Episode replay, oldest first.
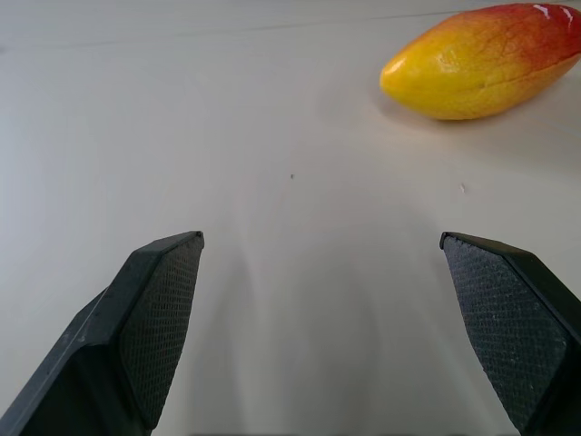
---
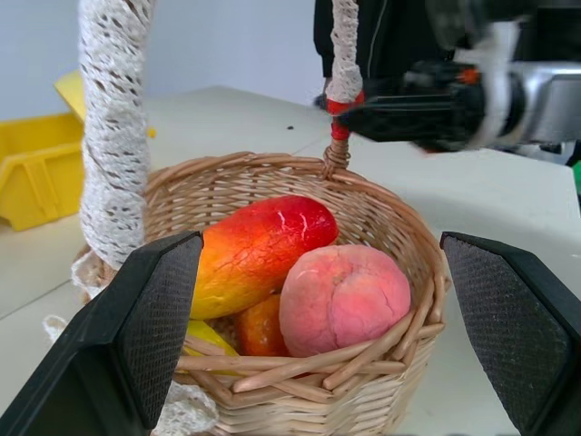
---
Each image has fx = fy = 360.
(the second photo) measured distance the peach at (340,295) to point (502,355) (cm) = 8.8
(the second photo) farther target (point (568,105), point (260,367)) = point (568,105)
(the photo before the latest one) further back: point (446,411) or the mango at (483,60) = mango at (483,60)
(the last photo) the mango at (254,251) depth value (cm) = 20.6
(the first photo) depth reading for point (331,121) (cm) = 20.1
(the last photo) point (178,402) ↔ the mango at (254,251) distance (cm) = 9.7
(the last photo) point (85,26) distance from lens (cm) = 9.4
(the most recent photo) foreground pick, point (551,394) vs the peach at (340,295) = point (551,394)
